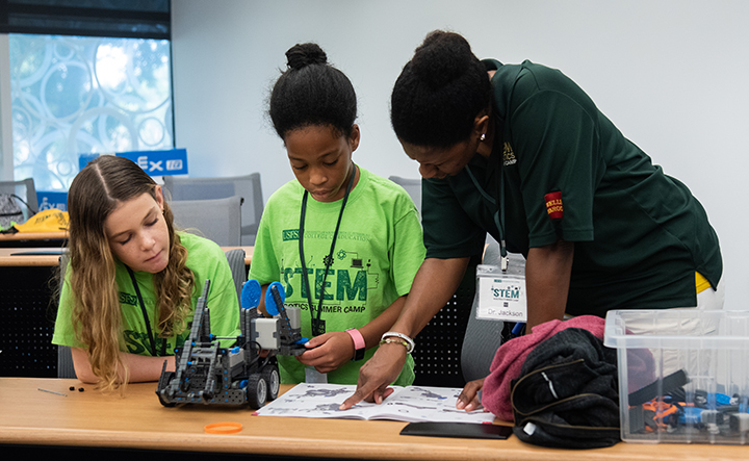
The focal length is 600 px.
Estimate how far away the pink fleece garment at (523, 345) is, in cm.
102.2
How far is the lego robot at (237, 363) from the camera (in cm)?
112.7
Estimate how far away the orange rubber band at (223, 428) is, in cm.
100.8
